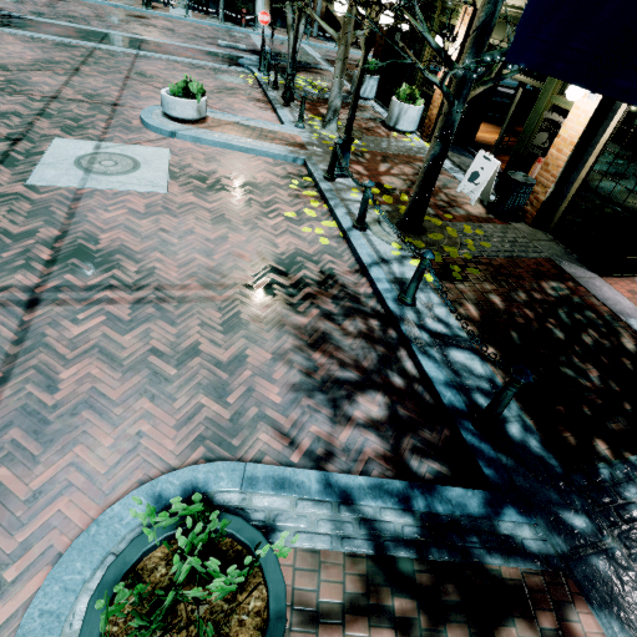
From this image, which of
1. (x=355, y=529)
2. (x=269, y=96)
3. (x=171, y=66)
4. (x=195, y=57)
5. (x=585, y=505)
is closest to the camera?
(x=355, y=529)

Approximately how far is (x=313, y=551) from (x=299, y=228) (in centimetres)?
498

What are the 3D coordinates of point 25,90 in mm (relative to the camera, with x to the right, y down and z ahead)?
(-6906, -5418, 9297)

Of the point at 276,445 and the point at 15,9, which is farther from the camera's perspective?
the point at 15,9

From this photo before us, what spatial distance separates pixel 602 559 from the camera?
11.1 feet

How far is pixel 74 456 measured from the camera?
11.1 ft

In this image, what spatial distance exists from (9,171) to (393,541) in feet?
25.2

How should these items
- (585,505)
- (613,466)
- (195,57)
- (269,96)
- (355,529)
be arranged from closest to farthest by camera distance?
(355,529) < (585,505) < (613,466) < (269,96) < (195,57)

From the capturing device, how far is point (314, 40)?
26133 mm

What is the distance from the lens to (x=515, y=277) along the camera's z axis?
6704 mm

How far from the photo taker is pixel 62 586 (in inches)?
104

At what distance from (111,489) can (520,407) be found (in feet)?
13.5

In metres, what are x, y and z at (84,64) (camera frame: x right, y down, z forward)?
(-7.10, -7.75, 11.84)

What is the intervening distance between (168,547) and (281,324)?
2.81 metres

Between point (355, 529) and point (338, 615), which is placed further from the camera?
point (355, 529)

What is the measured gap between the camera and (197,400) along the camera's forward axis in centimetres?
397

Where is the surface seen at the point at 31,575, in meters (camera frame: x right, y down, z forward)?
(-1.87, 1.67, 2.80)

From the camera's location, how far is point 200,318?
15.7 feet

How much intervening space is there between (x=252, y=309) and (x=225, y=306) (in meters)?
0.34

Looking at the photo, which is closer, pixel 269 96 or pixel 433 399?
pixel 433 399

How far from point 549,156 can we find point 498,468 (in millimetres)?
6886

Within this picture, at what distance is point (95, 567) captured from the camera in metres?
2.75

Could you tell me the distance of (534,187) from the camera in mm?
8219
